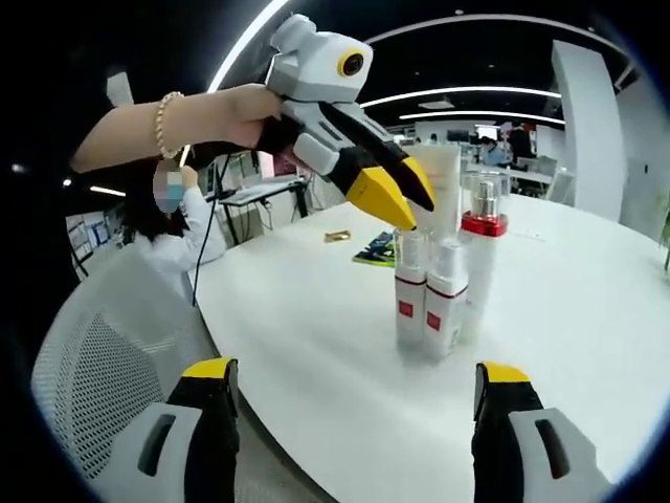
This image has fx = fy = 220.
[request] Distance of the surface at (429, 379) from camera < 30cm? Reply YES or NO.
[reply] YES.
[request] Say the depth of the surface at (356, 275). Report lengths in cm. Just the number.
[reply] 36.1
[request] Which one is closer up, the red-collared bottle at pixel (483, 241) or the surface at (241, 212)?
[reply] red-collared bottle at pixel (483, 241)
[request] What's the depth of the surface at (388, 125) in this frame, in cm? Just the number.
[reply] 479.8
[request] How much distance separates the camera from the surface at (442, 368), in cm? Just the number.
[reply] 17.8
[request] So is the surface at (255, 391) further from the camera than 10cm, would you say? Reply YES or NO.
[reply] YES.
